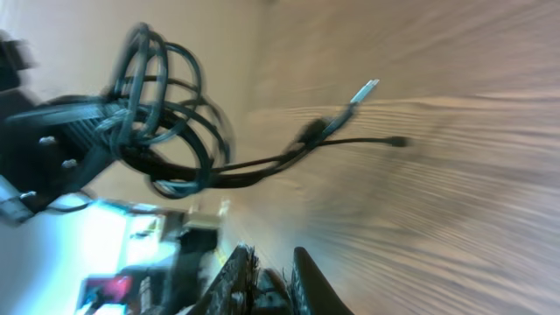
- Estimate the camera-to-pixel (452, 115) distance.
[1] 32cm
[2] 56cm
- 1
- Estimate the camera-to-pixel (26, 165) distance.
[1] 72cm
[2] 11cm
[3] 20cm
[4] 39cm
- 3
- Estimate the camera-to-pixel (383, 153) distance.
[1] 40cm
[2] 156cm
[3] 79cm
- 1
